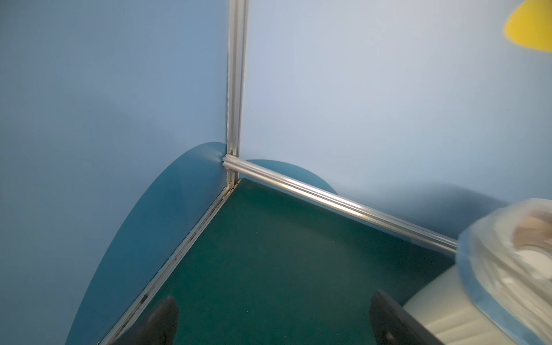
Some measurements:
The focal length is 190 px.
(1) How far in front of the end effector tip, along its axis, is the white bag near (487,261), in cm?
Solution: 12.6 cm from the fingertips.
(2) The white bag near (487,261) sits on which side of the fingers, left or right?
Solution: I'd say right.
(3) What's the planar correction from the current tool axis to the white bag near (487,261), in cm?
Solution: It's 29.4 cm right and 12.2 cm down in the gripper's frame.
